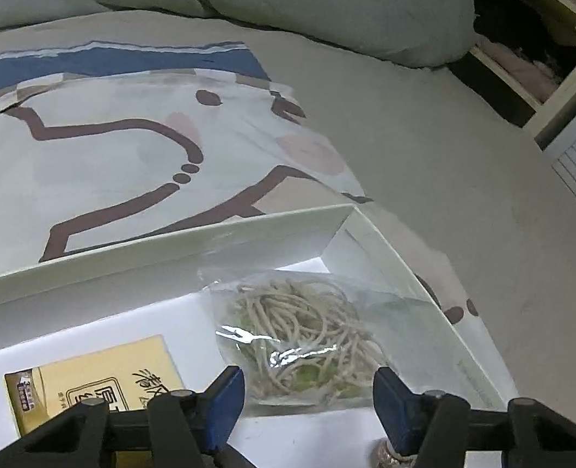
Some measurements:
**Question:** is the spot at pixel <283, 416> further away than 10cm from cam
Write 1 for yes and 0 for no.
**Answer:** 1

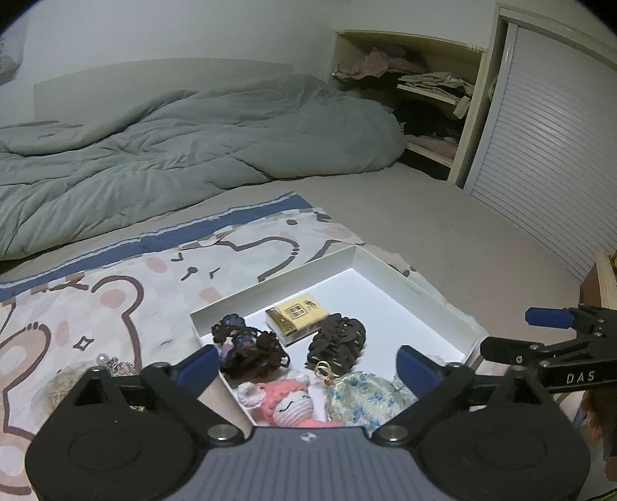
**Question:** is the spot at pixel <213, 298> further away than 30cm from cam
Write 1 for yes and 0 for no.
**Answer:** 1

